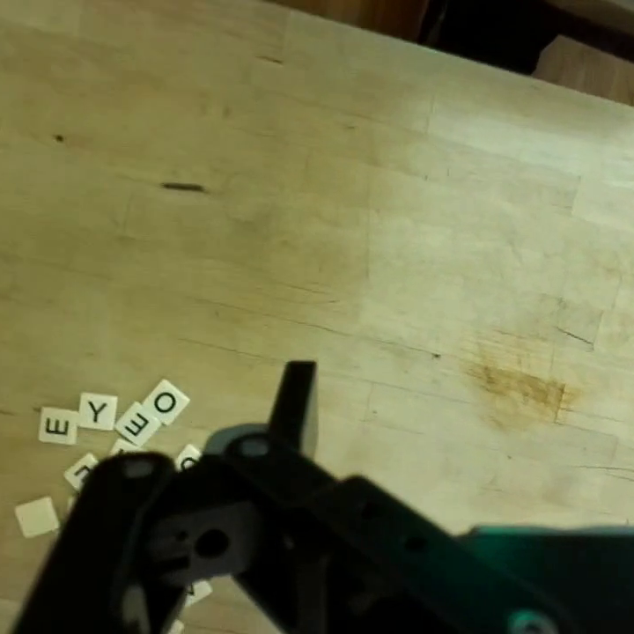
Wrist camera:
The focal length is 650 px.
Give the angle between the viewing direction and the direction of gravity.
4 deg
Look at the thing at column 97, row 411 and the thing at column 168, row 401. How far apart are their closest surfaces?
0.6 in
